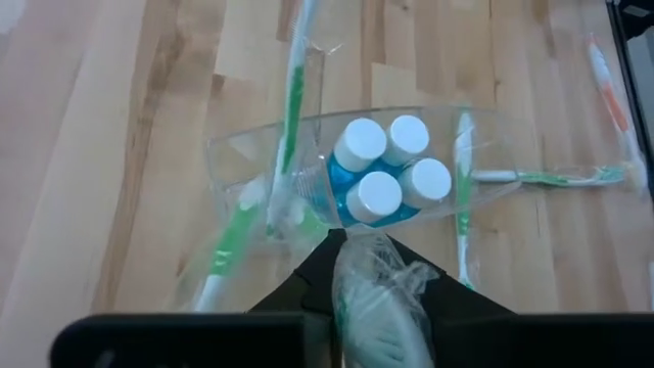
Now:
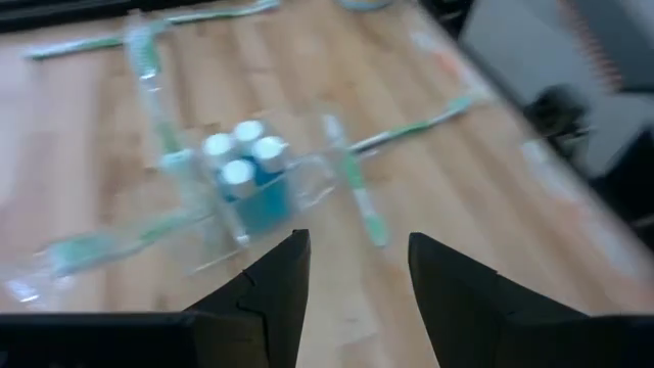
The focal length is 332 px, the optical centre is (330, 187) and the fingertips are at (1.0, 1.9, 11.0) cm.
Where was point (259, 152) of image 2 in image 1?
[417, 181]
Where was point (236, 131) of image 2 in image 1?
[393, 125]
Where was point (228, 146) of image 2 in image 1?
[380, 154]
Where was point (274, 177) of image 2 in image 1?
[410, 213]
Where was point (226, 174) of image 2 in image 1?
[364, 197]
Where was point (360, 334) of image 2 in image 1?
out of view
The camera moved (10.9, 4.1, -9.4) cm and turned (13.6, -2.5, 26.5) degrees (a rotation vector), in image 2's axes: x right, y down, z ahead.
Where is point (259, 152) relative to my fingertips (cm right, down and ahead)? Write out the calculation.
Same point in image 1: (417, 181)
Lens distortion: small
Corrected for the turn = (417, 181) rotated by (-13.6, 2.5, -26.5) degrees = (439, 216)
Disparity in x = 439 − 259 = 180 px
Pixels from centre = 439 − 330 = 109 px
Depth = (focal length × move right − pixels from centre × move ahead) / disparity = (332 × 10.9 − 109 × (-9.4)) / 180 = (3618.8 − (-1024.6)) / 180 = 4643.4 / 180 = 25.8 cm
Right of the camera = (x − centre x) × depth / focal length = (259 − 330) × 25.8 / 332 = -5.5 cm
Down from the camera = (y − centre y) × depth / focal length = (152 − 187) × 25.8 / 332 = -2.7 cm
Offset = (right, down, depth) − fingertips = (-5.5, -2.7, 25.8) − (1.0, 1.9, 11.0) = (-6.5, -4.6, 14.8) cm
Is that point where the fingertips would close? no
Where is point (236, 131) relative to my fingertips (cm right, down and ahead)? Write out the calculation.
Same point in image 1: (393, 125)
Lens distortion: small
Corrected for the turn = (393, 125) rotated by (-13.6, 2.5, -26.5) degrees = (390, 177)
Disparity in x = 390 − 236 = 154 px
Pixels from centre = 390 − 330 = 60 px
Depth = (focal length × move right − pixels from centre × move ahead) / disparity = (332 × 10.9 − 60 × (-9.4)) / 154 = (3618.8 − (-564)) / 154 = 4182.8 / 154 = 27.2 cm
Right of the camera = (x − centre x) × depth / focal length = (236 − 330) × 27.2 / 332 = -7.7 cm
Down from the camera = (y − centre y) × depth / focal length = (131 − 187) × 27.2 / 332 = -4.6 cm
Offset = (right, down, depth) − fingertips = (-7.7, -4.6, 27.2) − (1.0, 1.9, 11.0) = (-8.7, -6.5, 16.2) cm
Is that point where the fingertips would close? no
